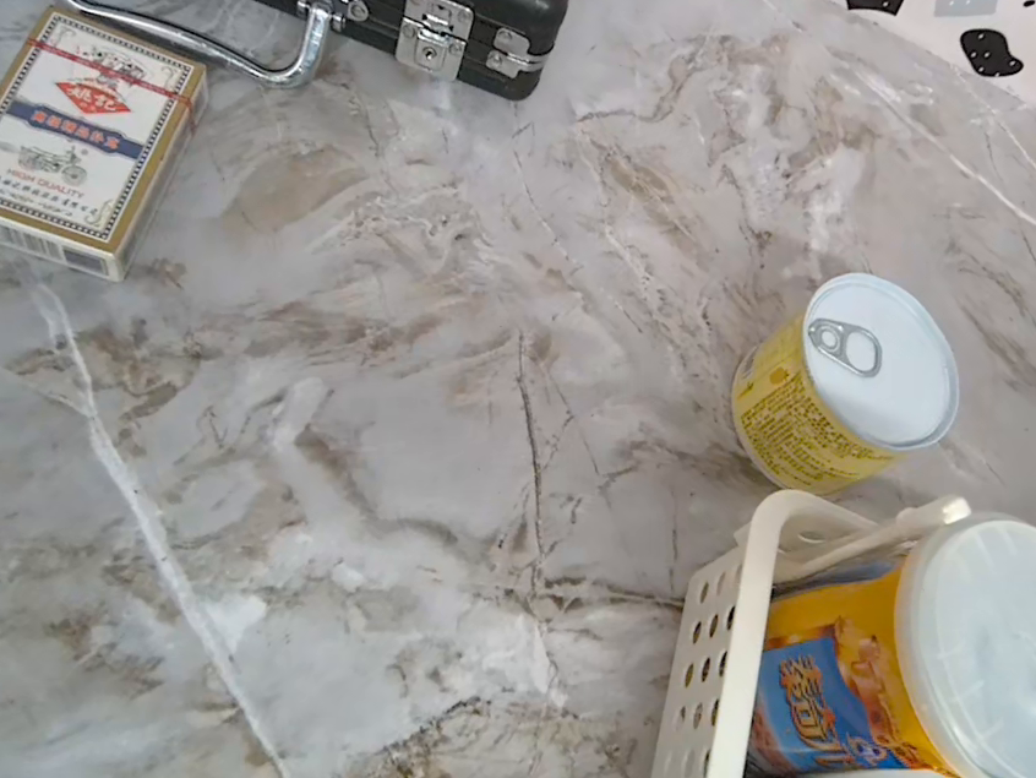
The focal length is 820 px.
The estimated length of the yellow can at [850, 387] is 95 mm.
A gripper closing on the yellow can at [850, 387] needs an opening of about 67 mm.
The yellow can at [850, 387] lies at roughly 330 mm from the camera.
